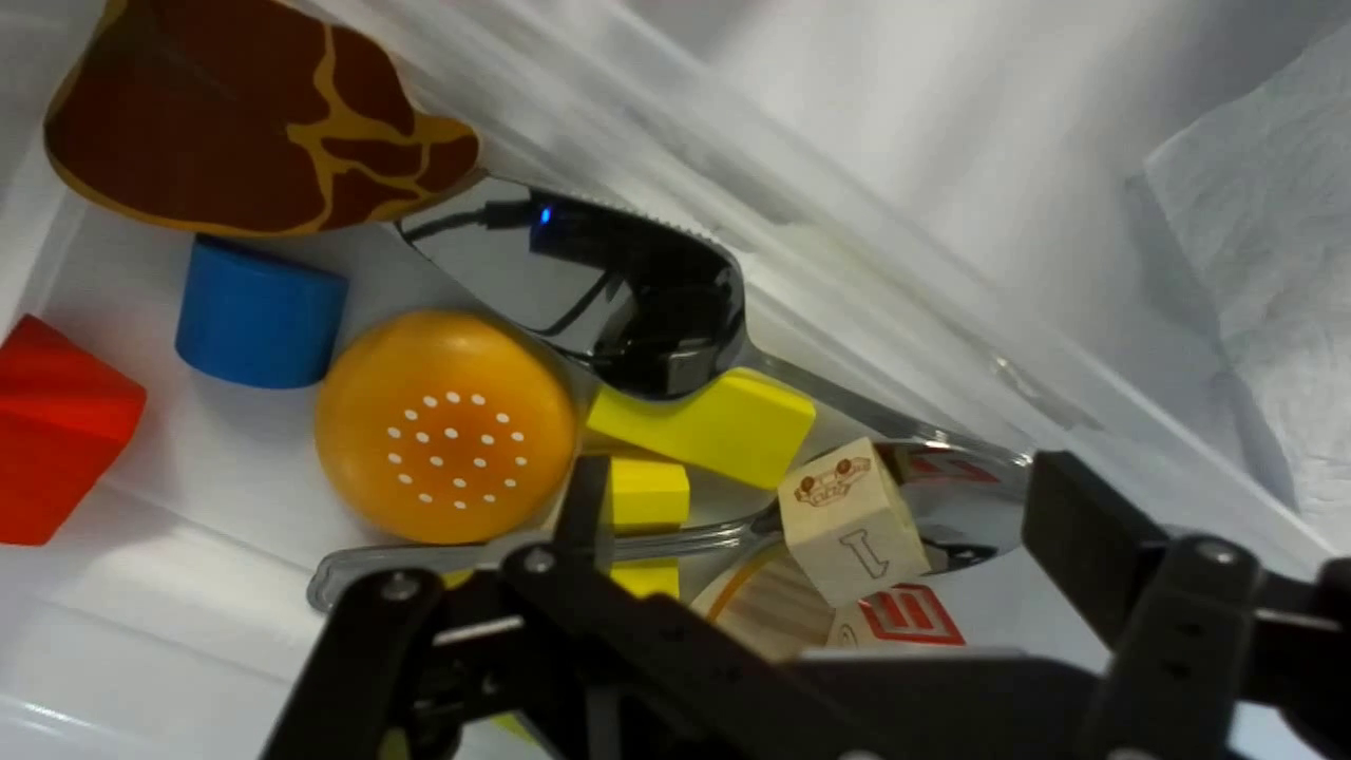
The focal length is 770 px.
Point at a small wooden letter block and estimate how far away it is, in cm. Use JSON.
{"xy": [850, 533], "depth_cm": 21.6}
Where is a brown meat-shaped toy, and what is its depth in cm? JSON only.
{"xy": [233, 117], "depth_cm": 17.4}
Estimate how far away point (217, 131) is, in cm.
17.5
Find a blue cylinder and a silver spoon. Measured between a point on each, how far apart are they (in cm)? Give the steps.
Blue cylinder: at (259, 318), depth: about 19.3 cm
Silver spoon: at (971, 511), depth: about 25.1 cm
Gap in the image plane: about 20.7 cm
Depth gap = 25.1 - 19.3 = 5.8 cm
Distance = sqrt(gap in the image plane^2 + depth gap^2) = sqrt(20.7^2 + 5.8^2) = 21.5 cm
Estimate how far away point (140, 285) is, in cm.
20.0
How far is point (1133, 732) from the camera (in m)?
0.07
